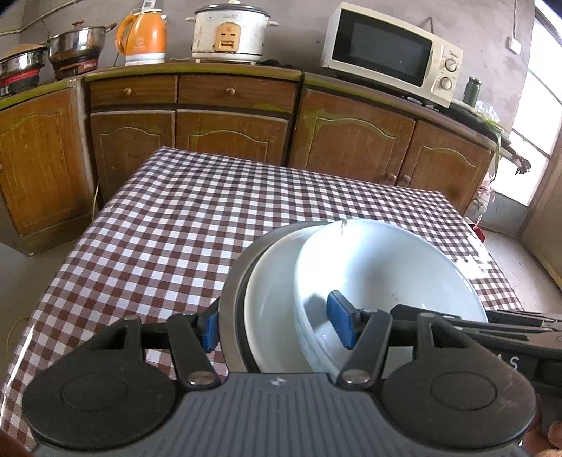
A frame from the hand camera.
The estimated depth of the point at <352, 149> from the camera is 77.7 centimeters.
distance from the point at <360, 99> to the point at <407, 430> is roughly 81.2 centimeters
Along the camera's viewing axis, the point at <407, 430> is 4.0 centimeters out.
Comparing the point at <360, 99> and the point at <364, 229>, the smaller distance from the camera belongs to the point at <364, 229>.
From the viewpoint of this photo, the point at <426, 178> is 81.1 centimeters away.
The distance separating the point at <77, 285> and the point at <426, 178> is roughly 100.2 centimeters.
